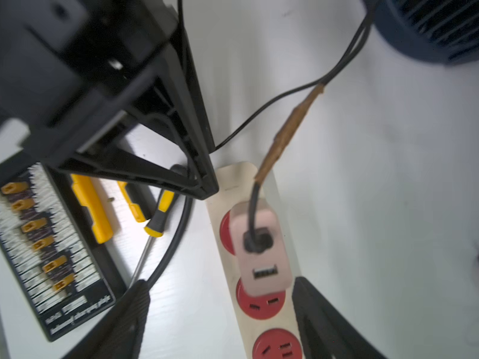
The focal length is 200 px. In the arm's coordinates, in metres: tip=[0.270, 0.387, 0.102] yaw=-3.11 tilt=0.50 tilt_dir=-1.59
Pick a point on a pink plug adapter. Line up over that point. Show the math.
Pink plug adapter: at (265, 268)
Spot straight below the gripper: (218, 249)
Gap right in the image ~ 0.023 m
Gap up in the image ~ 0.006 m (measured in the arm's xy plane; from this camera angle, the point appears below the landing spot)
Image right, in the arm's axes = (cos(yaw), sin(yaw)) = (cos(-3.11), sin(-3.11)) = (-1.000, -0.032)
Image up, in the arm's axes = (-sin(yaw), cos(yaw)) = (0.032, -1.000)
Move = gap right * image right + gap up * image up = 0.023 * (-1.000, -0.032) + 0.006 * (0.032, -1.000) = (-0.023, -0.007) m
Target = tip + move = (0.270, 0.387) + (-0.023, -0.007) = (0.247, 0.380) m
Distance to move = sqrt((-0.023)**2 + (-0.007)**2) = 0.024 m
Lined up already (within 0.02 m)? 0.024 >= 0.02, so no
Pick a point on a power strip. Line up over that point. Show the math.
Power strip: at (271, 334)
Spot straight below the gripper: (218, 249)
Gap right in the image ~ 0.040 m
Gap up in the image ~ -0.059 m
Image right, in the arm's axes = (cos(yaw), sin(yaw)) = (cos(-3.11), sin(-3.11)) = (-1.000, -0.032)
Image up, in the arm's axes = (-sin(yaw), cos(yaw)) = (0.032, -1.000)
Move = gap right * image right + gap up * image up = 0.040 * (-1.000, -0.032) + (-0.059) * (0.032, -1.000) = (-0.042, 0.058) m
Target = tip + move = (0.270, 0.387) + (-0.042, 0.058) = (0.228, 0.445) m
Distance to move = sqrt((-0.042)**2 + 0.058**2) = 0.072 m
Lined up already (within 0.02 m)? 0.072 >= 0.02, so no
